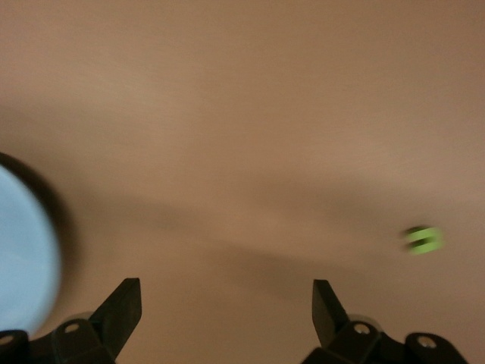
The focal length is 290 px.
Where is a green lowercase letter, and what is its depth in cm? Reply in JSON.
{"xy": [422, 240], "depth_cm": 28.4}
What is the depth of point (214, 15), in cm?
25.2
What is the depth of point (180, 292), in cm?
28.7
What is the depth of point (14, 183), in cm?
24.8
